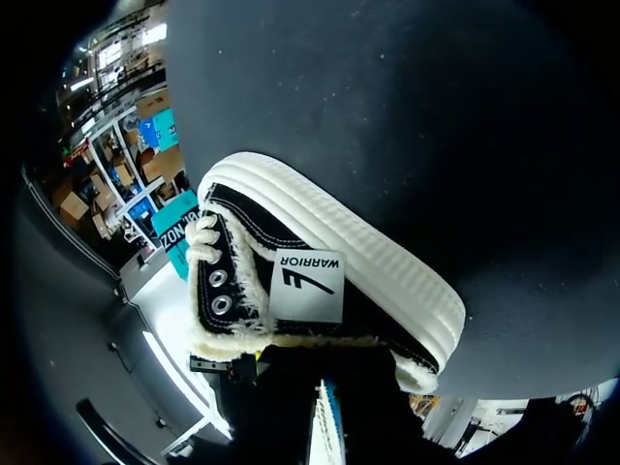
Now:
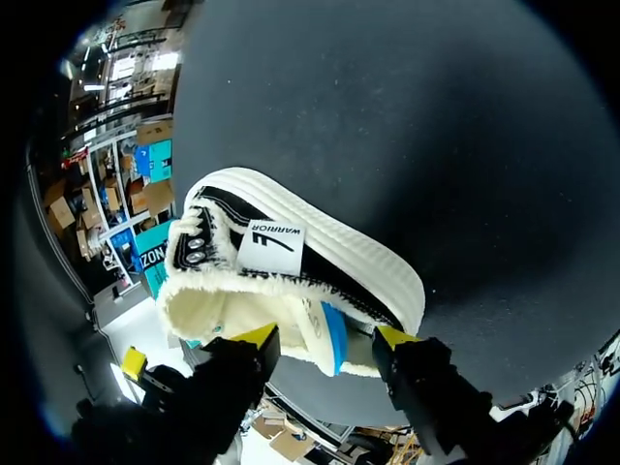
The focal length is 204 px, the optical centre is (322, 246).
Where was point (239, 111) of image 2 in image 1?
[240, 87]
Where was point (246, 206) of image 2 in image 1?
[268, 218]
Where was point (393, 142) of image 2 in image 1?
[466, 166]
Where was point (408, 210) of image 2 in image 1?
[465, 246]
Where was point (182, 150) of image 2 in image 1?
[184, 126]
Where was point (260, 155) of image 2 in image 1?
[275, 142]
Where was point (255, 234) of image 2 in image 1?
[285, 272]
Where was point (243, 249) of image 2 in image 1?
[274, 294]
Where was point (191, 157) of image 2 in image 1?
[195, 134]
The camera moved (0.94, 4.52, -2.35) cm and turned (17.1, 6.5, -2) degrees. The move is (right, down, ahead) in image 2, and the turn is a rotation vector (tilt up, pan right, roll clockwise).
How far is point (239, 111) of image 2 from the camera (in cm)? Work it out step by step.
In image 1: (240, 87)
Lens distortion: too large to triangulate
Estimated depth: about 15.0 cm
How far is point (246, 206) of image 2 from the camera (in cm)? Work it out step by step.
In image 1: (268, 218)
Lens distortion: small
With the camera's turn undone = (268, 218) rotated by (-17.1, -6.5, 2) degrees = (242, 277)
Shift in y = 277 - 206 = 71 px
Pixels from centre = 277 - 246 = 31 px
Depth = (focal length * move down - pixels from centre * move ahead) / shift = (204 * 4.52 - 31 * (-2.35)) / 71 = (922.08 - (-72.85)) / 71 = 994.93 / 71 = 14.0 cm
